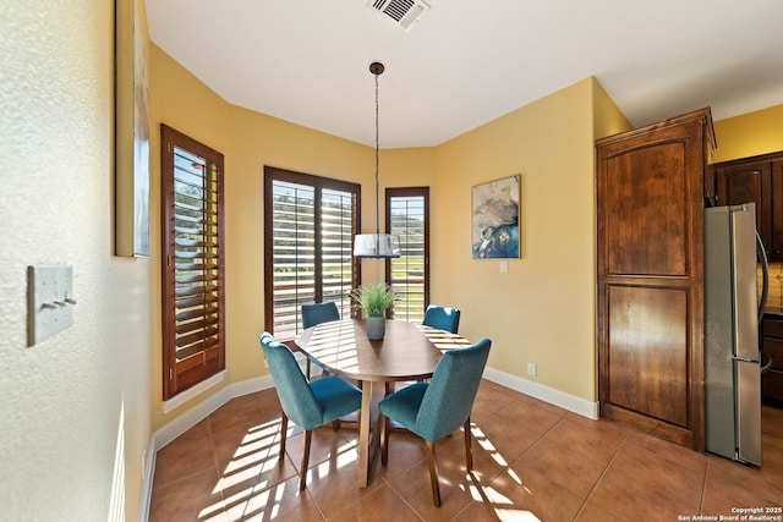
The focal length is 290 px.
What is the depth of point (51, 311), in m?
0.483
